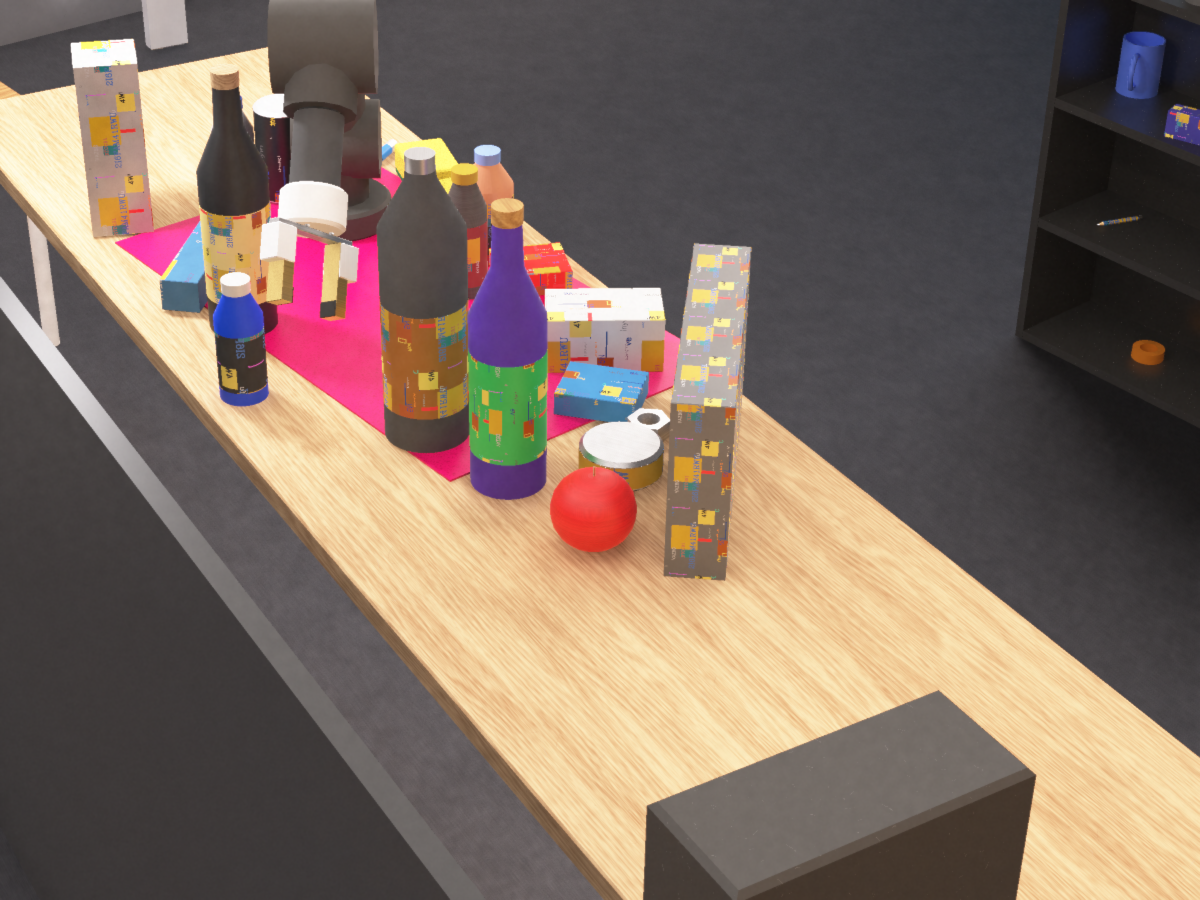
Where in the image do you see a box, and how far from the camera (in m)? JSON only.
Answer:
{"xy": [112, 137], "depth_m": 2.540}

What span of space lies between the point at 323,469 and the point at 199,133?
0.847m

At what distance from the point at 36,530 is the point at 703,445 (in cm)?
70.8

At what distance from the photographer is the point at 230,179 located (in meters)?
2.300

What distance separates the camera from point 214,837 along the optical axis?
74.92 inches

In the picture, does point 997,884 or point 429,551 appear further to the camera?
point 429,551

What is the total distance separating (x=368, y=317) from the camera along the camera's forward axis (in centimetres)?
244.7

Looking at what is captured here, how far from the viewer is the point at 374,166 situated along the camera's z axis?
256.7cm

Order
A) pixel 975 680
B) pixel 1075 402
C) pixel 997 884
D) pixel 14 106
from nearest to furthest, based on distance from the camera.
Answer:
pixel 997 884 → pixel 975 680 → pixel 14 106 → pixel 1075 402

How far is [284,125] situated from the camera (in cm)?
262.5

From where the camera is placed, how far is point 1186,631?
3.276 metres

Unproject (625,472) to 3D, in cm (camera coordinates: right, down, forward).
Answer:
(2.5, 2.2, 214.2)

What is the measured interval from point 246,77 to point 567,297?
88.3 cm

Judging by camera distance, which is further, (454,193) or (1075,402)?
(1075,402)

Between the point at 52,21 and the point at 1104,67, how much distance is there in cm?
260.7

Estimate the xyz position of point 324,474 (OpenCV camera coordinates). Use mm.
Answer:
(-275, 24, 2177)

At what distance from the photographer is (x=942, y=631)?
6.480 feet

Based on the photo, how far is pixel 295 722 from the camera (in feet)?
5.267
